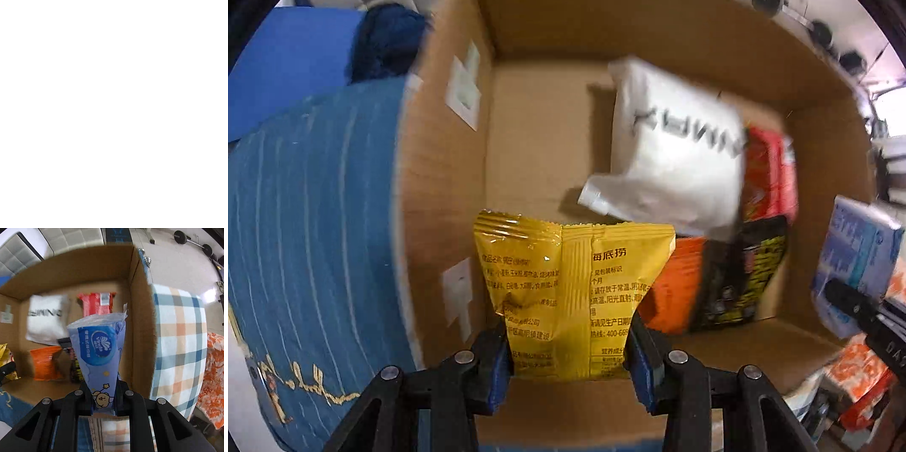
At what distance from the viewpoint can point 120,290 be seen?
0.643 feet

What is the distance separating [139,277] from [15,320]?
0.300 meters

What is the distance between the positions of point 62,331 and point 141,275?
0.508 ft

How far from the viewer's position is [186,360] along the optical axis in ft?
0.660

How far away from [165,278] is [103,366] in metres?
0.264

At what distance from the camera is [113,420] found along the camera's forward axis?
7.87 inches

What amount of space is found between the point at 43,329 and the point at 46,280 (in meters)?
0.101

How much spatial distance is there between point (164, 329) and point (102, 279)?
16.2 cm

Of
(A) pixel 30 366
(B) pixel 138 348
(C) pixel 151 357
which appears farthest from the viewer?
(A) pixel 30 366

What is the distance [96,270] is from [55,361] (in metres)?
0.200

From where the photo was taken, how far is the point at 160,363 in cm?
20.0

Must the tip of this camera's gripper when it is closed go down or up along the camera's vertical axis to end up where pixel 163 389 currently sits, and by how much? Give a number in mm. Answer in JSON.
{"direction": "down", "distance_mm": 67}

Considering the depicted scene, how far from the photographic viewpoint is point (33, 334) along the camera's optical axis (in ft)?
0.555

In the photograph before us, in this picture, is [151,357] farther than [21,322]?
No

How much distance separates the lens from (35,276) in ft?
0.425

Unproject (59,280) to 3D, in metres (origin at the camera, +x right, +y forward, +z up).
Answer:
(-0.101, 0.171, 0.121)

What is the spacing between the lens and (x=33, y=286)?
162 millimetres

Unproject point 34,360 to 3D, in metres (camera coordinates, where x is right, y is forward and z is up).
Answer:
(-0.159, 0.175, -0.041)

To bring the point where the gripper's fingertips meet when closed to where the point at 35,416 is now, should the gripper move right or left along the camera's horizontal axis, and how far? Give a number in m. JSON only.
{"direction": "left", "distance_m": 0.040}

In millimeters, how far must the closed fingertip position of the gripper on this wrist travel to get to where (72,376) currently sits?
101

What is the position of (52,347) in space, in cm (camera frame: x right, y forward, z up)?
(-12.0, 19.3, -1.4)

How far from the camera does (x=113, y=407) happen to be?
0.234 ft

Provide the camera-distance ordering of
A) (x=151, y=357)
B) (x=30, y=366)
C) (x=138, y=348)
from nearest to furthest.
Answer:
(x=151, y=357), (x=138, y=348), (x=30, y=366)

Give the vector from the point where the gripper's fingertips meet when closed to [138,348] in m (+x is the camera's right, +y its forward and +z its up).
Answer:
(0.052, 0.037, 0.028)

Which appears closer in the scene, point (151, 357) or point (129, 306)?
point (151, 357)

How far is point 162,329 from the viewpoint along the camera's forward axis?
0.651 ft
